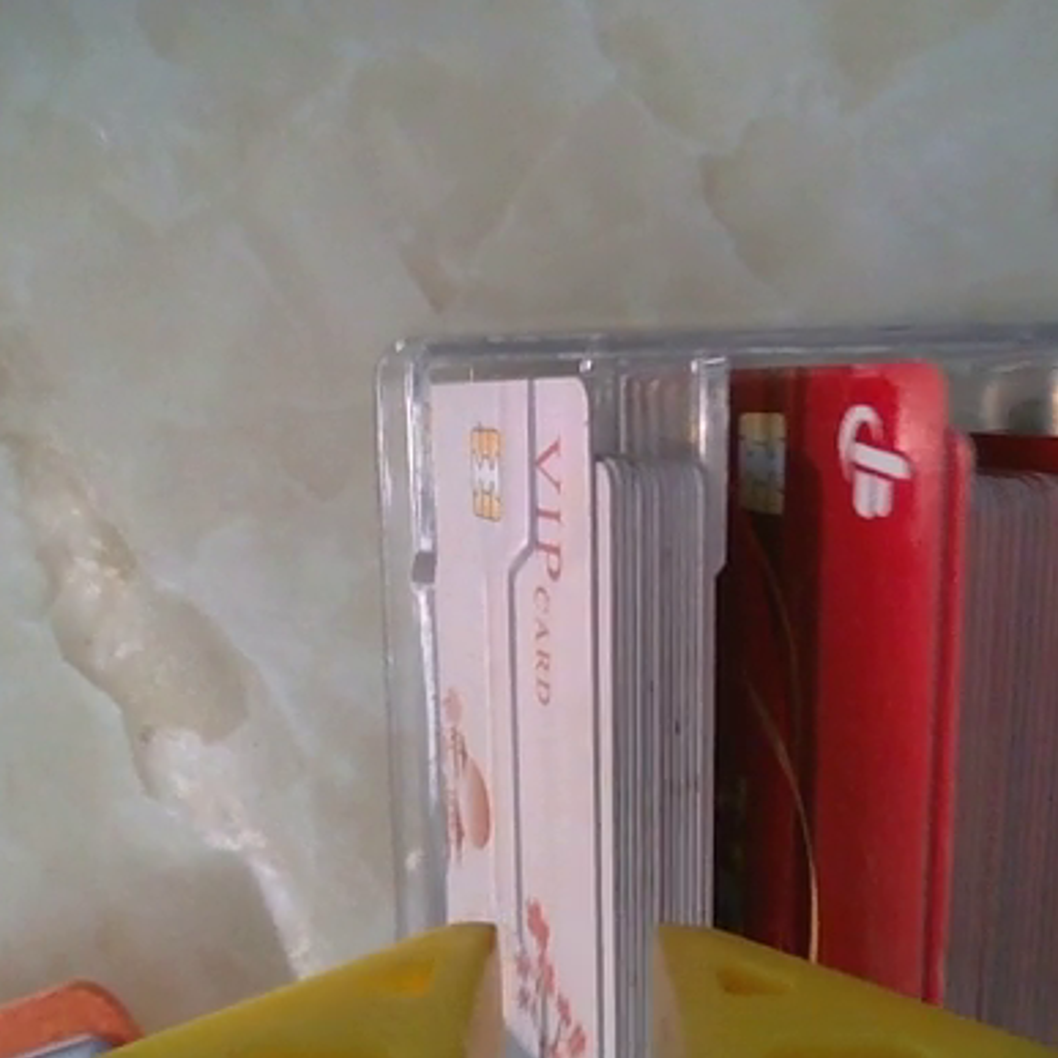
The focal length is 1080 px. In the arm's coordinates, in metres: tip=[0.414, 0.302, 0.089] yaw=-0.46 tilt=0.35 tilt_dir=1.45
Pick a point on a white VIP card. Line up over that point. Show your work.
White VIP card: at (531, 725)
Going straight down, the gripper lands at: (603, 873)
Error right in the image ~ -0.010 m
Error up in the image ~ 0.013 m
Image right, in the arm's axes = (cos(yaw), sin(yaw)) = (cos(-0.46), sin(-0.46)) = (0.896, -0.444)
Image up, in the arm's axes = (-sin(yaw), cos(yaw)) = (0.444, 0.896)
Move = error right * image right + error up * image up = -0.010 * (0.896, -0.444) + 0.013 * (0.444, 0.896) = (-0.003, 0.016) m
Goal = tip + move = (0.414, 0.302) + (-0.003, 0.016) = (0.411, 0.318) m
Distance to move = sqrt((-0.003)**2 + 0.016**2) = 0.016 m
Already lined up (within 0.02 m)? 0.016 < 0.02, so yes
